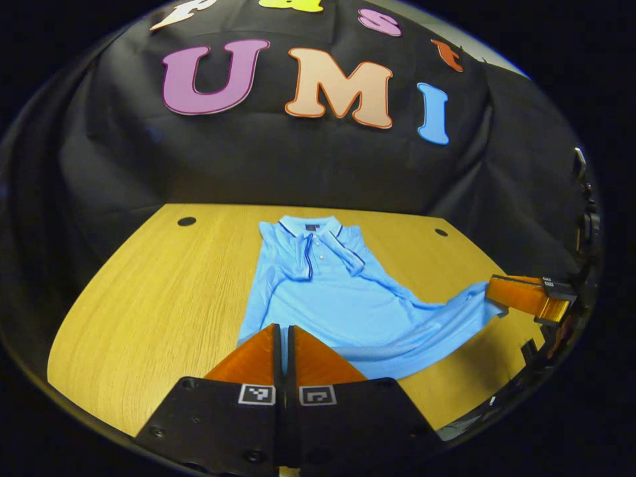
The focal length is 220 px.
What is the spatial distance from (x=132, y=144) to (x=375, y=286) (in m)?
0.79

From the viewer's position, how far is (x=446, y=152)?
0.63m

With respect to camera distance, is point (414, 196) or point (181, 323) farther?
point (414, 196)

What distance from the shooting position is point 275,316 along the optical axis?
0.965 ft

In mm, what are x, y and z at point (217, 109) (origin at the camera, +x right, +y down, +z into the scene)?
(-251, -398, 421)

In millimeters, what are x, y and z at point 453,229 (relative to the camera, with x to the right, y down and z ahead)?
(546, -43, 724)

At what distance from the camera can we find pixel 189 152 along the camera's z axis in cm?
48.0

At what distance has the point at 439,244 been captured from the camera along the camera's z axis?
586 millimetres

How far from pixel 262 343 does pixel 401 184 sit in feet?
2.38

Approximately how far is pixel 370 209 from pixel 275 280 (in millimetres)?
495

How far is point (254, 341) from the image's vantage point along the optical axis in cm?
10.5

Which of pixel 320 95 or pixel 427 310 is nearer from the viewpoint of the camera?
pixel 427 310

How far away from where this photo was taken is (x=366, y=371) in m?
0.22

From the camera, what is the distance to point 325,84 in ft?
1.44

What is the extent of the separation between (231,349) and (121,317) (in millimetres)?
204

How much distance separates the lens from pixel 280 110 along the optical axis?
18.34 inches

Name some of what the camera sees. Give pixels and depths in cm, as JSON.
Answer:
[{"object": "light blue polo shirt", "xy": [328, 285], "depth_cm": 37.3}, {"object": "black cloth wall", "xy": [275, 165], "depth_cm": 57.1}, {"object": "wooden table", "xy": [156, 311], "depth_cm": 24.4}]

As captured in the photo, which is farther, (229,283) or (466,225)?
(466,225)
